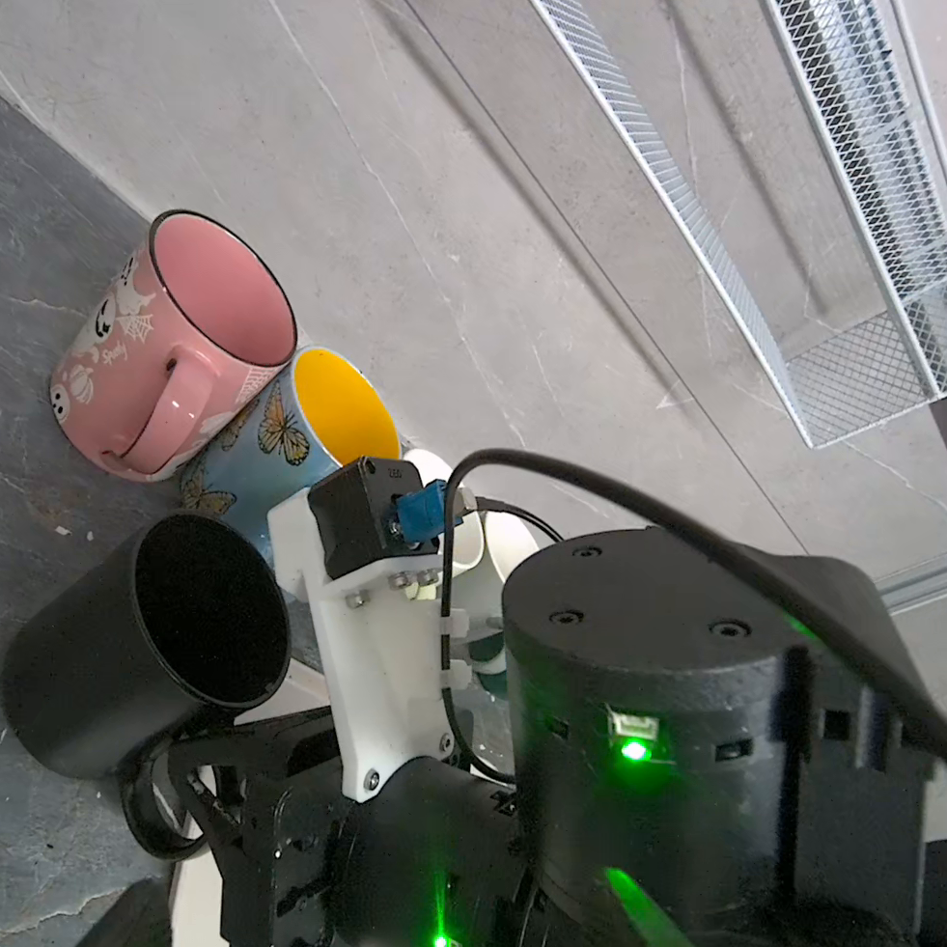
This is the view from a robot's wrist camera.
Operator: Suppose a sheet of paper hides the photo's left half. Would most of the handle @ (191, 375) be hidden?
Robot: Yes.
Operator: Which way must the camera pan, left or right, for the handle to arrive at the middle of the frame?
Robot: Left.
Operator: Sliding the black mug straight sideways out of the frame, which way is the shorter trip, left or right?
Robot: Left.
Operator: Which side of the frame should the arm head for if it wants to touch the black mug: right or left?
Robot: Left.
